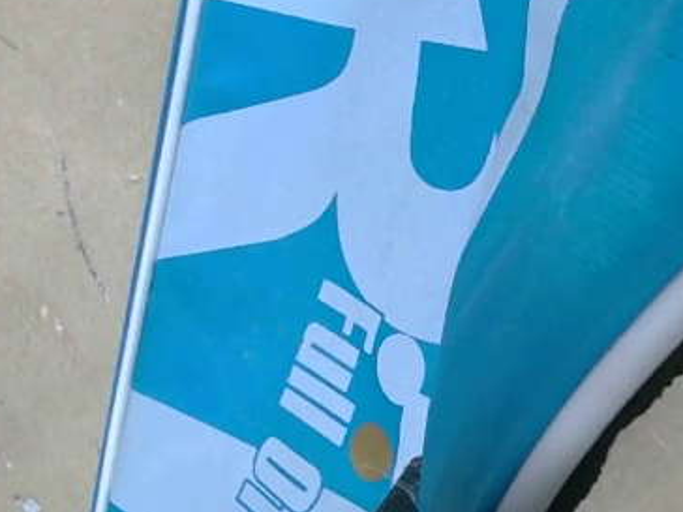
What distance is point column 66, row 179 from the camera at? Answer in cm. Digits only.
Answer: 21.6
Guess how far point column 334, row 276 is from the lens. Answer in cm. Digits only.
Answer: 19.0
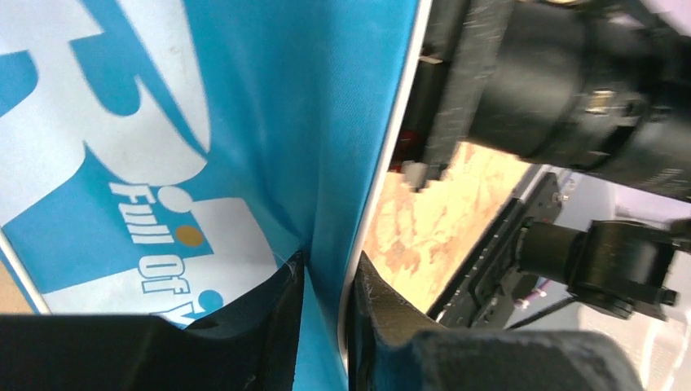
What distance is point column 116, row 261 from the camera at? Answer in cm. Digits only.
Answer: 17.2
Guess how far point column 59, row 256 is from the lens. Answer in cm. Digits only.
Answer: 15.8
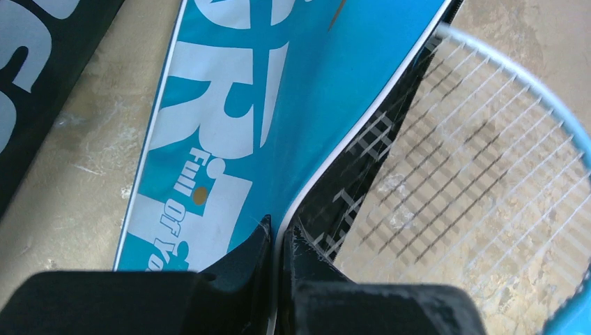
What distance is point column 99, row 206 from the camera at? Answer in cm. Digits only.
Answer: 22.8
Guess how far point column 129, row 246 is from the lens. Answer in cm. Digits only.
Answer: 22.5
